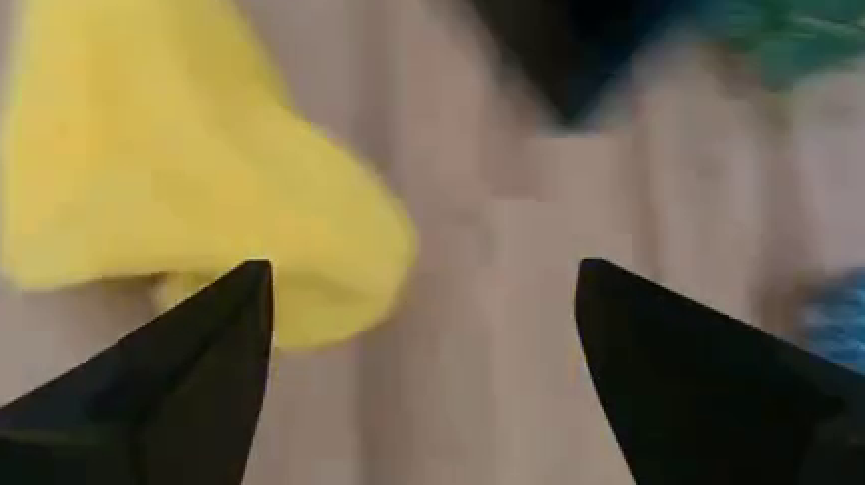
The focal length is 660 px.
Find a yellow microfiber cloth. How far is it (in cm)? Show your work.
Location: (167, 177)
Opposite edges: (4, 85), (364, 166)
Size in pixels = √((364 - 4)² + (166 - 85)²) = 369 px
True size ≈ 15.2 cm
Distance = focal length × true size / size in pixels = 660 × 15.2 / 369 = 27.2 cm
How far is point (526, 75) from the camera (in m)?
0.319
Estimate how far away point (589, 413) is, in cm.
28.4
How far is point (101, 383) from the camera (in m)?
0.064
